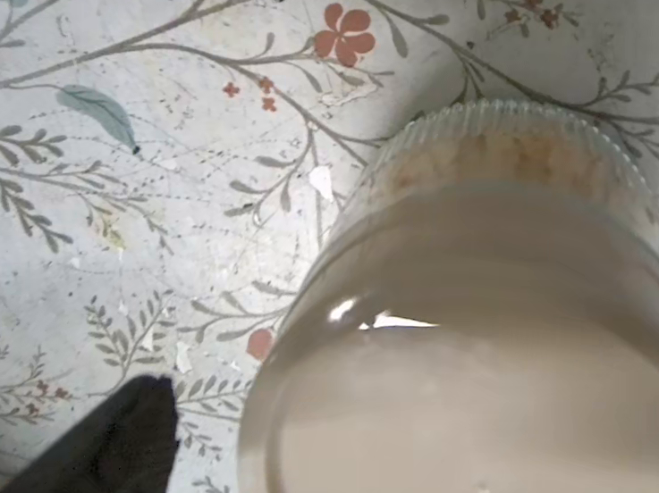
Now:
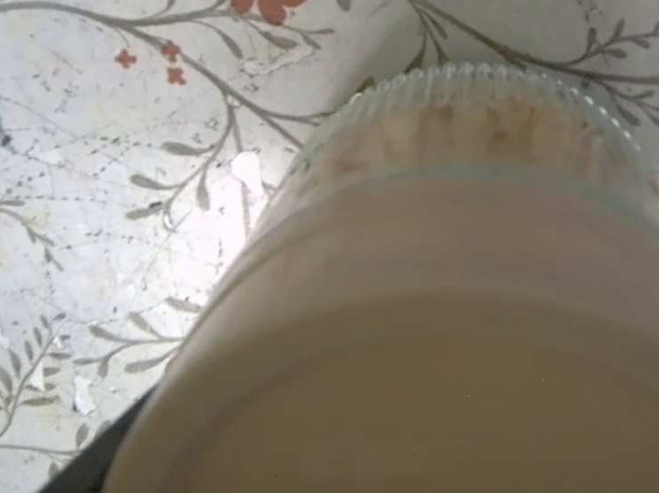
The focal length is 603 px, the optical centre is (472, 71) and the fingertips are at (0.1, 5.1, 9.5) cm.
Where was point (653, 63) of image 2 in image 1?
[653, 107]
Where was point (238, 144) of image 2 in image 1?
[315, 159]
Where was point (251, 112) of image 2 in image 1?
[326, 135]
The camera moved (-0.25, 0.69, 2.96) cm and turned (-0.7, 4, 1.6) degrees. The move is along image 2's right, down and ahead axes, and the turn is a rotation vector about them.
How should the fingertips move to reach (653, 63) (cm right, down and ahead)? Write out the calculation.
Same point in image 1: (653, 107)
Lens distortion: small
Without the rotation = (653, 107) rotated by (0.7, -4, -1.6) degrees = (609, 95)
Disparity in x = 609 - 653 = -44 px
Pixels from centre = 609 - 472 = 137 px
Depth = (focal length * move right - pixels from centre * move ahead) / disparity = (603 * (-0.25) - 137 * 2.96) / (-44) = (-150.75 - 405.52) / (-44) = -556.27 / (-44) = 12.6 cm
Right of the camera = (x - centre x) * depth / focal length = (653 - 472) * 12.6 / 603 = 3.8 cm
Down from the camera = (y - centre y) * depth / focal length = (63 - 71) * 12.6 / 603 = -0.2 cm
Offset = (right, down, depth) - fingertips = (3.8, -0.2, 12.6) - (0.1, 5.1, 9.5) = (3.7, -5.3, 3.1) cm
Would the fingertips close on that exact spot? no
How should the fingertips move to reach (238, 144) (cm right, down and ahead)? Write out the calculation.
Same point in image 1: (315, 159)
Lens distortion: small
Without the rotation = (315, 159) rotated by (0.7, -4, -1.6) degrees = (272, 158)
Disparity in x = 272 - 238 = 34 px
Pixels from centre = 272 - 472 = -200 px
Depth = (focal length * move right - pixels from centre * move ahead) / disparity = (603 * (-0.25) - (-200) * 2.96) / 34 = (-150.75 - (-592)) / 34 = 441.25 / 34 = 13.0 cm
Right of the camera = (x - centre x) * depth / focal length = (238 - 472) * 13.0 / 603 = -5.0 cm
Down from the camera = (y - centre y) * depth / focal length = (144 - 71) * 13.0 / 603 = 1.6 cm
Offset = (right, down, depth) - fingertips = (-5.0, 1.6, 13.0) - (0.1, 5.1, 9.5) = (-5.1, -3.5, 3.5) cm
Would the fingertips close on that exact spot? no
